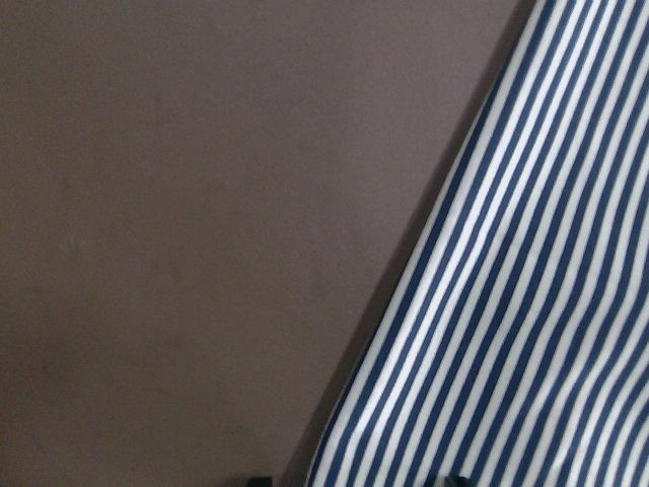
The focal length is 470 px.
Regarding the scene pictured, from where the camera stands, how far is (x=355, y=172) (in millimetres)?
155

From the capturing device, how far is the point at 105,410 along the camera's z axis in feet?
0.50

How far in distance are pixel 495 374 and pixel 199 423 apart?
9.8 cm

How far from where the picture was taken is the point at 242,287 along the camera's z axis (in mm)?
154

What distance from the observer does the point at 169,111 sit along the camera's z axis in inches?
5.99

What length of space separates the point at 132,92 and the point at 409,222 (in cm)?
9.9

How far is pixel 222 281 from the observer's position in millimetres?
154

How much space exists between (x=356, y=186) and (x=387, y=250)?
0.02 m

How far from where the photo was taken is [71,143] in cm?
15.1

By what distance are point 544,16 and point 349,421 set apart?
14.9 cm

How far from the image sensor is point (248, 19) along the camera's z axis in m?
0.15

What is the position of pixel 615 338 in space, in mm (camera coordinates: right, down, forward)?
(96, 31, 156)

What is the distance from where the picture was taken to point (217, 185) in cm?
15.3

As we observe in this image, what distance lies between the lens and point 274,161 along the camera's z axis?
0.15 m

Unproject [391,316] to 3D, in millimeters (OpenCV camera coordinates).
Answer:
(22, 23, 154)

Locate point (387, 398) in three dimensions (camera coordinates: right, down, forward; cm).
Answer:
(2.1, 5.0, 15.3)

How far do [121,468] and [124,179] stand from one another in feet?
0.31

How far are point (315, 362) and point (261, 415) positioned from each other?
0.98 inches
